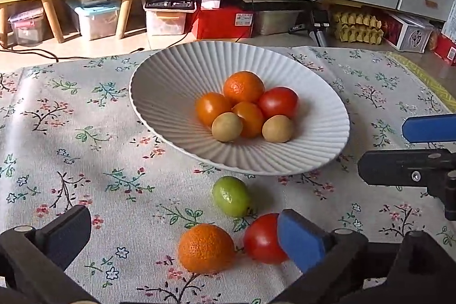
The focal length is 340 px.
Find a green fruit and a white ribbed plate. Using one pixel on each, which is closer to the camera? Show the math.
Green fruit: at (230, 195), depth ≈ 23.5 cm
White ribbed plate: at (165, 89), depth ≈ 31.8 cm
Depths: 23.5 < 31.8
Closer: green fruit
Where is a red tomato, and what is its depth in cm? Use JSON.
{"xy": [263, 248], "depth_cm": 20.4}
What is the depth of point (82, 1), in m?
1.074
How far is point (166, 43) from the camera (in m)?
1.145
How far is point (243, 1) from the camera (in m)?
1.110
